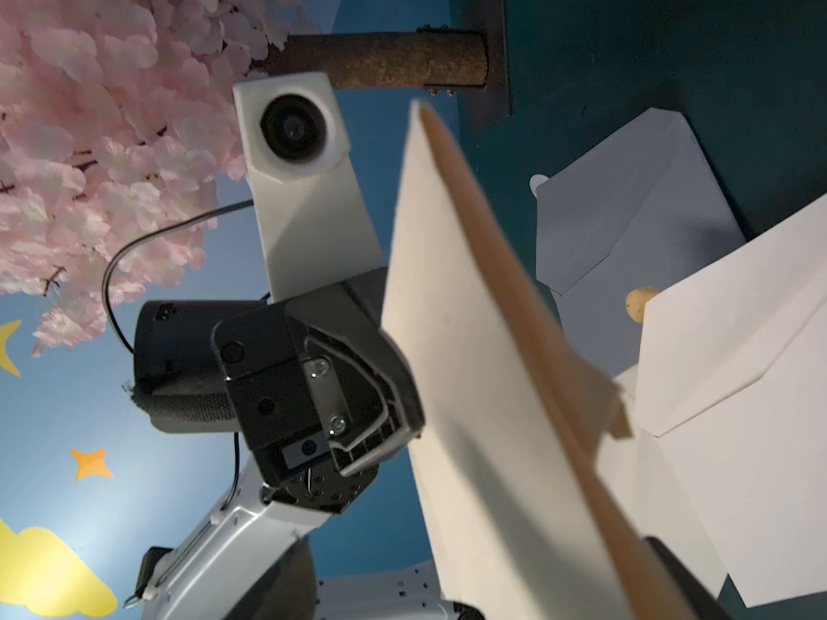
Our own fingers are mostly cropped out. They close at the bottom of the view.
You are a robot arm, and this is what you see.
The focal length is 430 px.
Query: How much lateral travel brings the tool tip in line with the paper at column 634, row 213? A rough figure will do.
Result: right: 12 cm
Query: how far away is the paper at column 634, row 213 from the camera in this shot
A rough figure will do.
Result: 31 cm
